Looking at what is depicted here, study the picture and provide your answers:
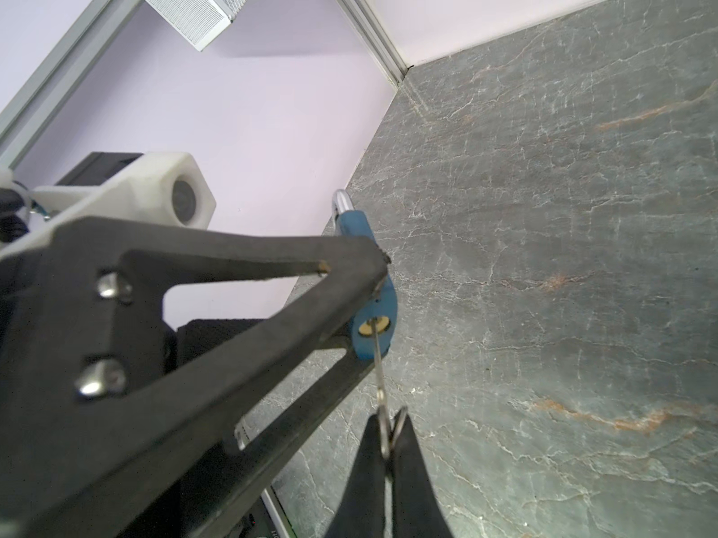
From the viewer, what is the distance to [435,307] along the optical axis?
342 mm

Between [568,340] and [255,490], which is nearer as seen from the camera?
[255,490]

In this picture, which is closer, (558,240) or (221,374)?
(221,374)

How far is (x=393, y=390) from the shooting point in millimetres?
339

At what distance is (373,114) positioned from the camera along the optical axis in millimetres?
655

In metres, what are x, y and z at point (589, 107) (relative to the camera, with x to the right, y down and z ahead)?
(0.255, -0.168, 0.307)

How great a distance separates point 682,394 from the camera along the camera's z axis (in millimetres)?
183

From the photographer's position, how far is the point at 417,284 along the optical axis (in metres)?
0.374

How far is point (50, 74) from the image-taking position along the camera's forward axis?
380 mm

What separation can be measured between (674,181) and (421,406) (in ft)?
0.966

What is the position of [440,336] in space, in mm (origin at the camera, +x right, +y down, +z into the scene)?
(90, 68, 324)

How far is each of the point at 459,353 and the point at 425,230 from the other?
16.6cm

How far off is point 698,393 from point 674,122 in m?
0.221

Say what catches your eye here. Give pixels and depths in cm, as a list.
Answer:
- thin silver key [377,359]: 10.5 cm
- brass keyhole [373,326]: 9.9 cm
- padlock [386,303]: 9.3 cm

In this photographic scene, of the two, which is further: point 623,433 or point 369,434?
point 623,433

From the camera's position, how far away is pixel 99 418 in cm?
5.5

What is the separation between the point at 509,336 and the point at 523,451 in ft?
0.286

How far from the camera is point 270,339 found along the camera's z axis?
0.070 m
